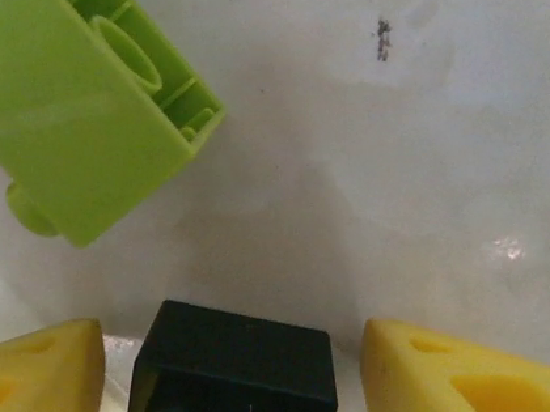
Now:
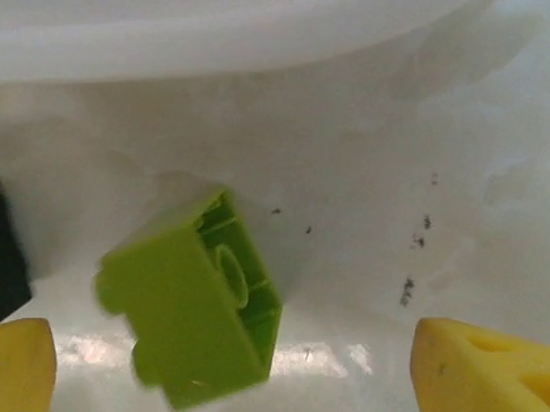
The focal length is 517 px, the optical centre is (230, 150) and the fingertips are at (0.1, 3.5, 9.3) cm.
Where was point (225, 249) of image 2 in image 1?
[108, 22]
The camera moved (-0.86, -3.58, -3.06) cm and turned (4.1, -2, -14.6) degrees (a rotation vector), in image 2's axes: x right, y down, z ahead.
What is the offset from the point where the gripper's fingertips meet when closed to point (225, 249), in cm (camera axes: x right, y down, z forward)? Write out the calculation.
In image 1: (108, 22)
Lens distortion: small
Corrected for the turn = (108, 22) rotated by (-4.1, 2, 14.6) degrees = (159, 37)
Disparity in y = 37 − 249 = -212 px
Pixels from centre = 37 − 150 = -113 px
Depth = (focal length × move down − pixels from centre × move ahead) ÷ disparity = (517 × (-3.58) − (-113) × (-3.06)) ÷ (-212) = (-1850.86 − 345.78) ÷ (-212) = -2196.64 ÷ (-212) = 10.4 cm
Right of the camera = (x − centre x) × depth ÷ focal length = (225 − 230) × 10.4 ÷ 517 = -0.1 cm
Down from the camera = (y − centre y) × depth ÷ focal length = (249 − 150) × 10.4 ÷ 517 = 2.0 cm
From the fingertips = (right, down, depth) − fingertips = (-0.1, 2.0, 10.4) − (0.1, 3.5, 9.3) = (-0.2, -1.5, 1.1) cm
Between the fingers? no
